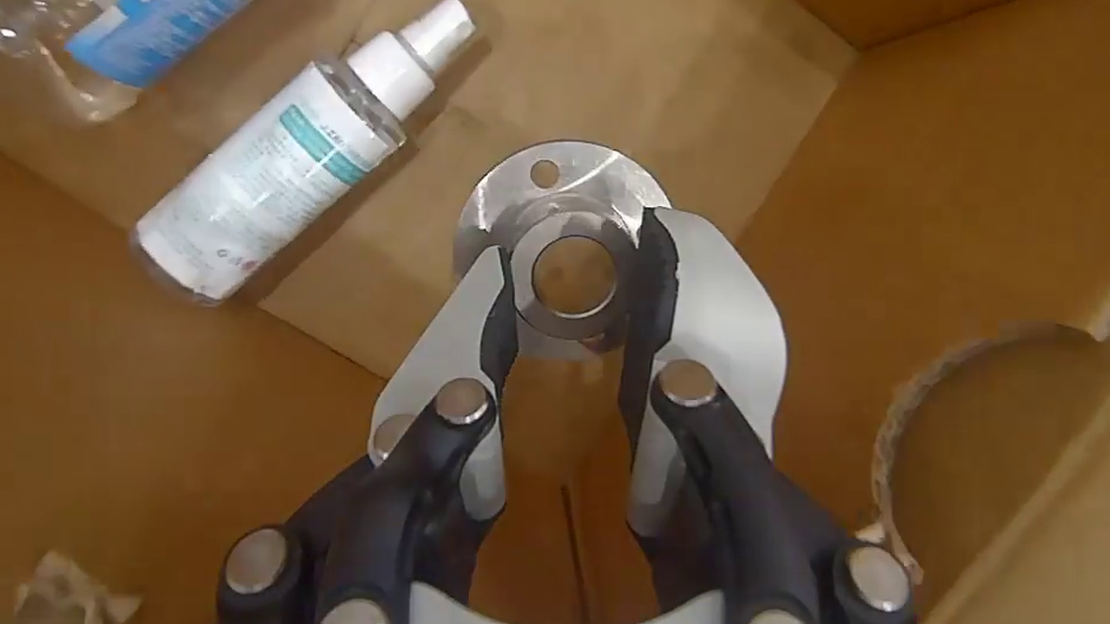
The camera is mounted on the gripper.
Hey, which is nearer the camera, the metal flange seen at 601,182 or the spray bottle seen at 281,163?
From the camera's viewpoint, the closer of the metal flange seen at 601,182 and the spray bottle seen at 281,163 is the metal flange.

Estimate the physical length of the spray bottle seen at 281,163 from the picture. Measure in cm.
In the real world, the longest dimension of the spray bottle seen at 281,163 is about 13.7 centimetres.

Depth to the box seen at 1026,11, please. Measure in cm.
The estimated depth of the box seen at 1026,11 from the camera is 14.5 centimetres.

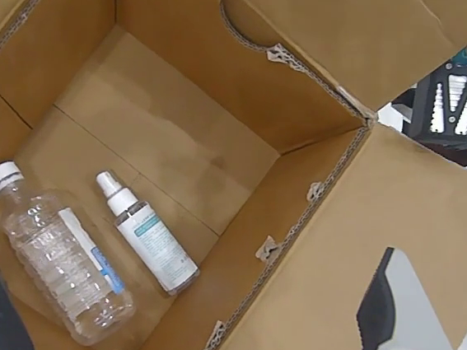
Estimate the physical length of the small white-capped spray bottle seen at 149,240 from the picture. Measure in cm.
In the real world, the longest dimension of the small white-capped spray bottle seen at 149,240 is about 14.1 centimetres.

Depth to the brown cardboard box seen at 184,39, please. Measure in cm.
The estimated depth of the brown cardboard box seen at 184,39 from the camera is 35.3 centimetres.

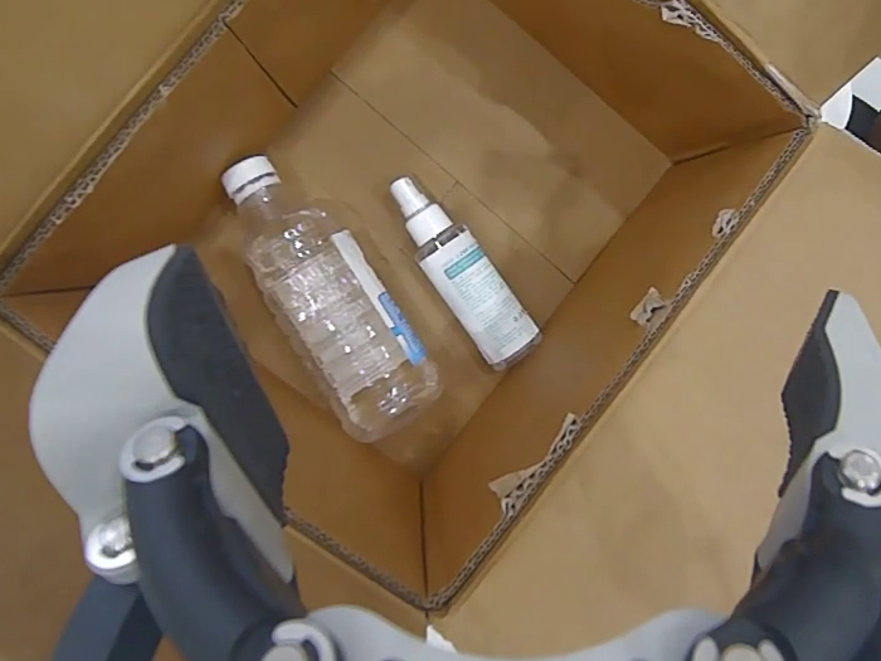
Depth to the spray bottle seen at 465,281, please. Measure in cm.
The estimated depth of the spray bottle seen at 465,281 from the camera is 38.6 centimetres.

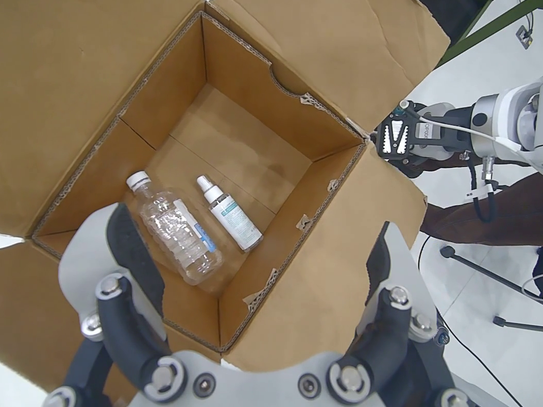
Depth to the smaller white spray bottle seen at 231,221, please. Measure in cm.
The estimated depth of the smaller white spray bottle seen at 231,221 from the camera is 38.5 centimetres.

